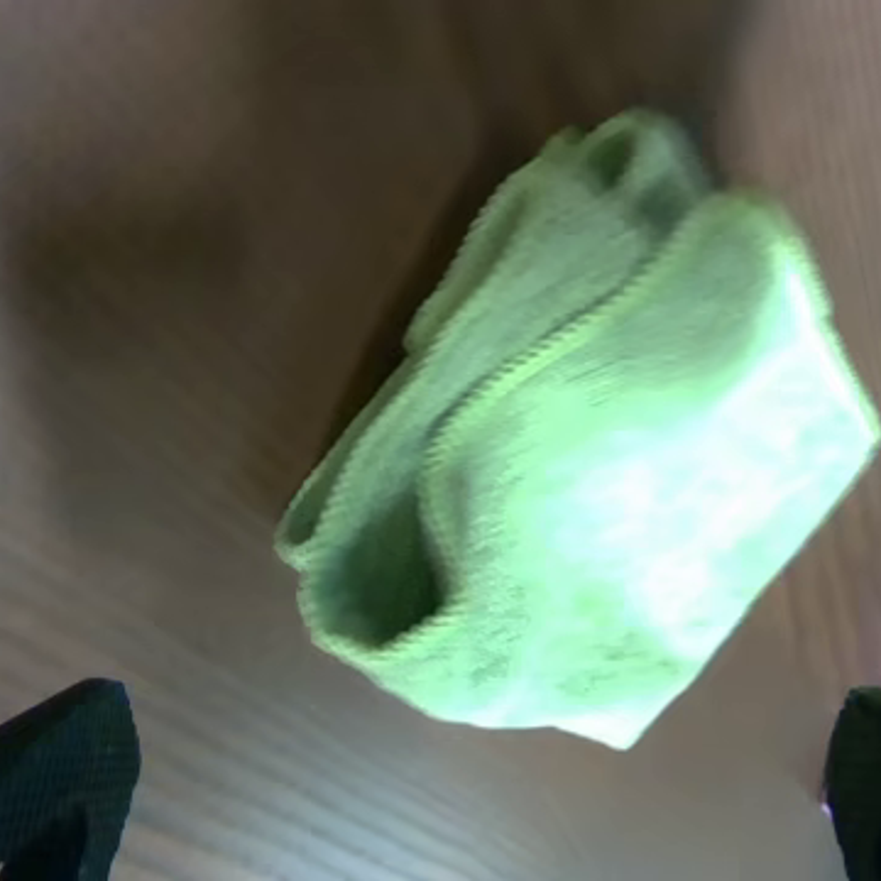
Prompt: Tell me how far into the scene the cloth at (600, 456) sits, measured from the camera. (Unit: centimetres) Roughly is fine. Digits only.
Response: 18

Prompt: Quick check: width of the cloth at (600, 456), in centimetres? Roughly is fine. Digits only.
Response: 13

